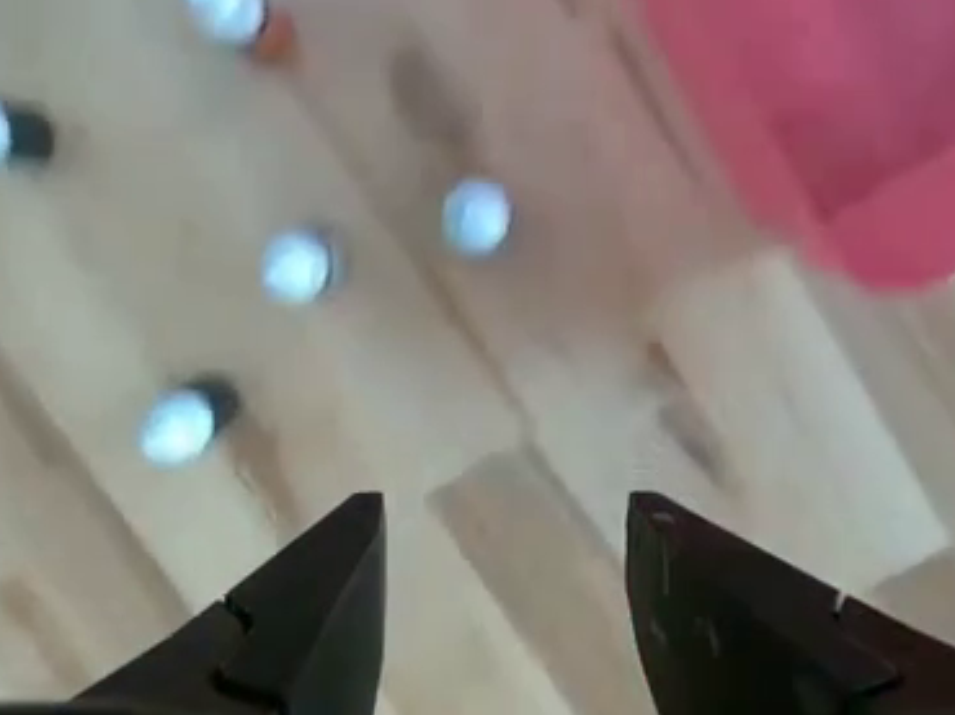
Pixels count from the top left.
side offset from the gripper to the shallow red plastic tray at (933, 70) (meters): 0.13 to the right
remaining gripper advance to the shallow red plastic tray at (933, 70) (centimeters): 15
